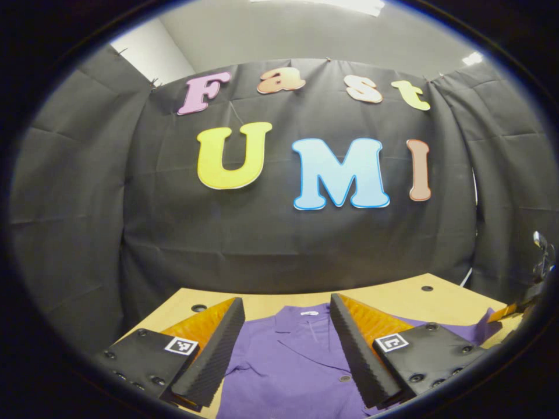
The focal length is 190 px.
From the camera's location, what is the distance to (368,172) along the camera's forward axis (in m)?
0.69

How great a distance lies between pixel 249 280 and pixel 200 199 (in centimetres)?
44.3

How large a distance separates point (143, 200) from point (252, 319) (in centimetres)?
81.9

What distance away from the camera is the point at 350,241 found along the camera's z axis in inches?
27.49

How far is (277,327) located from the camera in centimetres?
45.3

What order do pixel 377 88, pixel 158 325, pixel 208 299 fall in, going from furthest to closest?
pixel 377 88 → pixel 208 299 → pixel 158 325

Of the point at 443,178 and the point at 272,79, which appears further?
the point at 272,79

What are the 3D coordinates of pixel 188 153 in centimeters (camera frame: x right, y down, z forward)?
(-43.8, -30.4, 78.2)

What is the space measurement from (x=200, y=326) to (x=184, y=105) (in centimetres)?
120.8

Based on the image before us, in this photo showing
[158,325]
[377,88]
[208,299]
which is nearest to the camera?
[158,325]

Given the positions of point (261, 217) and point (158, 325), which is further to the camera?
point (261, 217)

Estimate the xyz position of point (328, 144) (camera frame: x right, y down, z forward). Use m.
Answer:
(0.205, -0.319, 0.733)

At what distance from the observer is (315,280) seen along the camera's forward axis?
27.91 inches

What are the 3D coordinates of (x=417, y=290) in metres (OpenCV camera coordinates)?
(0.560, 0.373, 0.532)

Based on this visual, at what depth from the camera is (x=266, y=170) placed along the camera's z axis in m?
0.74

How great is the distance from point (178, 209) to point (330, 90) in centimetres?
99.1

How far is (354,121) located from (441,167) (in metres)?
0.55

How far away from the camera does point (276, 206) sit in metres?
0.72

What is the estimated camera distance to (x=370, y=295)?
0.59 meters

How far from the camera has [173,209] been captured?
2.507 ft

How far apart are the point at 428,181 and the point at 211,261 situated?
109.1cm

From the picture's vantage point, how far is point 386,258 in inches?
27.41
